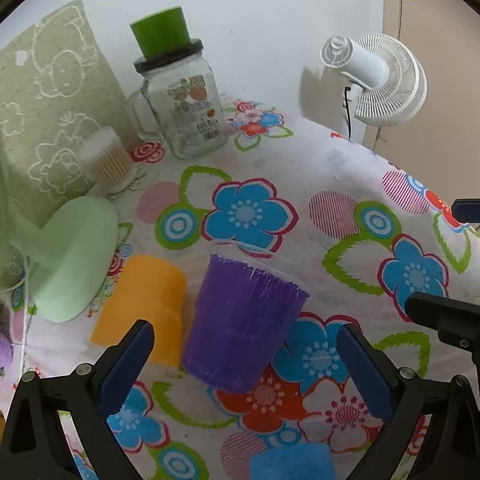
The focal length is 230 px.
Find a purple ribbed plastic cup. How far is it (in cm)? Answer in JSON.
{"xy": [242, 325], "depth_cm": 11.5}
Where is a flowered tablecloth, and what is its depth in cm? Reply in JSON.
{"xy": [352, 177], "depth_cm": 21.6}
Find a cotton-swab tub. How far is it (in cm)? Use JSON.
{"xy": [109, 159], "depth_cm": 21.7}
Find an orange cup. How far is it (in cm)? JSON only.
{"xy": [146, 303], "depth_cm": 13.2}
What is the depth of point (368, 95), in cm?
39.7
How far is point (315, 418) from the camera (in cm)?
13.2
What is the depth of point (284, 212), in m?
0.208
